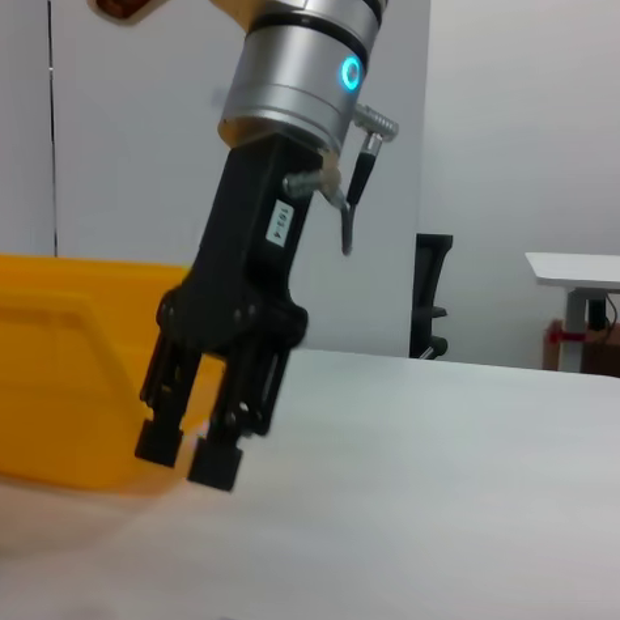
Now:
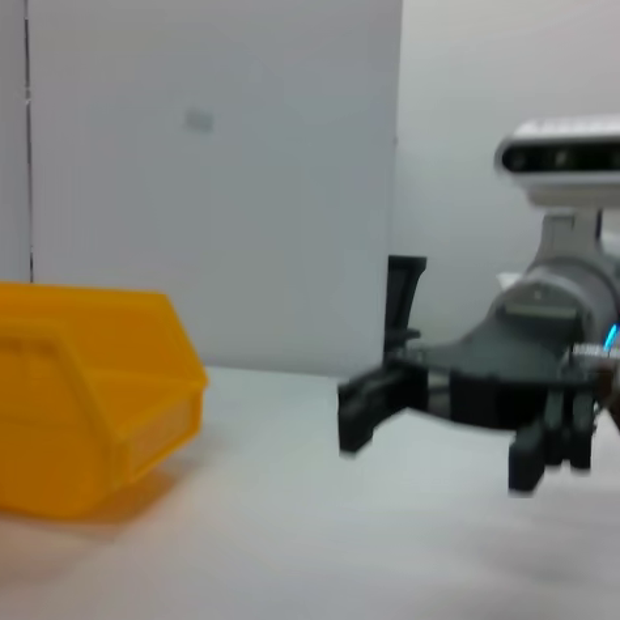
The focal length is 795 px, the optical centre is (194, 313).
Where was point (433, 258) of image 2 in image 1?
[459, 237]
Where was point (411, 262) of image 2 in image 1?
[437, 240]
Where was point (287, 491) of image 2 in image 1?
[317, 464]
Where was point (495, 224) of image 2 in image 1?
[524, 201]
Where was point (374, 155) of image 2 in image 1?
[404, 125]
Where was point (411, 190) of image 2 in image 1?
[438, 167]
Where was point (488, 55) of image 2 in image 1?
[518, 28]
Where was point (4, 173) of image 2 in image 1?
[29, 148]
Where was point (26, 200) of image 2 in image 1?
[51, 176]
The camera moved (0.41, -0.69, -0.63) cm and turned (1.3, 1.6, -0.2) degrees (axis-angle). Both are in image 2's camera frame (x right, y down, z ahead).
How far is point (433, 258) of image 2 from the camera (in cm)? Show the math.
Same point in image 1: (459, 237)
Lens distortion: small
With the camera's turn undone = (459, 237) rotated by (-1.3, -1.6, 0.2) degrees = (434, 257)
Shift in x = 434 - 433 = 1 px, too small to triangulate
Depth: about 264.1 cm
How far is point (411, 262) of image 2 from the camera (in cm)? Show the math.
Same point in image 1: (437, 240)
Lens distortion: small
With the camera's turn undone = (437, 240) rotated by (-1.3, -1.6, 0.2) degrees = (413, 259)
Shift in y = 259 - 262 = -3 px, too small to triangulate
Depth: about 185.9 cm
